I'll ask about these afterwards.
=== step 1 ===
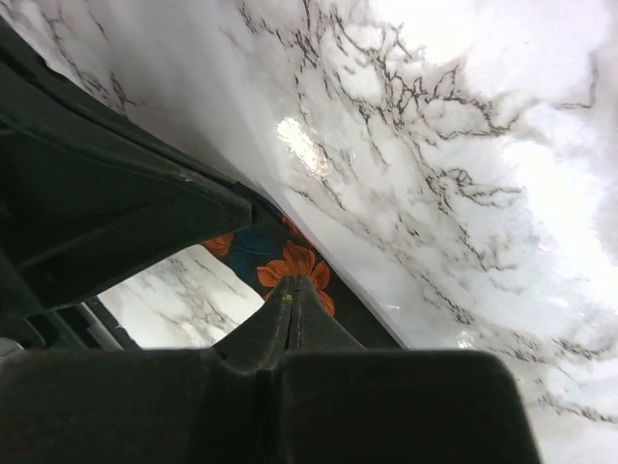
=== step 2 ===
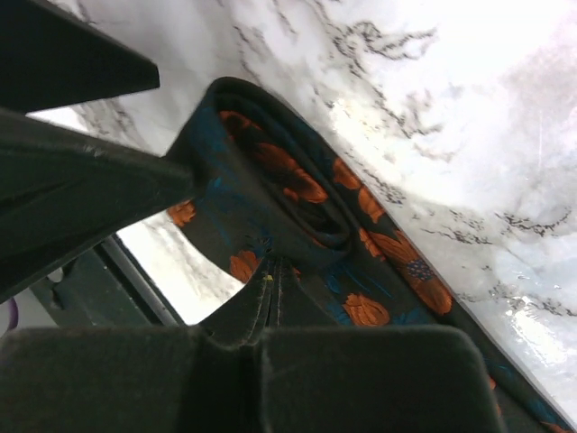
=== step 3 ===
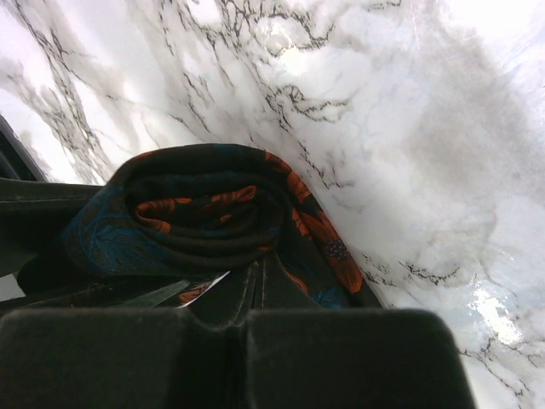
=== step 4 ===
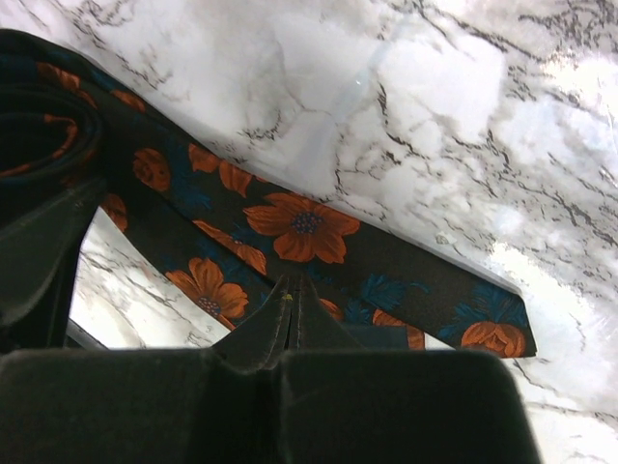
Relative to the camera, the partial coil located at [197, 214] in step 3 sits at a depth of 12 cm.
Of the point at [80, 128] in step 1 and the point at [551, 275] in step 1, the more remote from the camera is the point at [551, 275] in step 1.
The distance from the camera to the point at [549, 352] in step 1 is 16 cm.
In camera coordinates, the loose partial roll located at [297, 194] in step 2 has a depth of 14 cm.
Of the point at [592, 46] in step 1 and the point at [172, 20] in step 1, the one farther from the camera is the point at [172, 20] in step 1.
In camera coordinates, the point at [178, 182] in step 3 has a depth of 11 cm.
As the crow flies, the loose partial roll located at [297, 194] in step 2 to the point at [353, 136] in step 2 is 3 cm.
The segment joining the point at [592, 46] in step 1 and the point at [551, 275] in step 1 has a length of 8 cm.
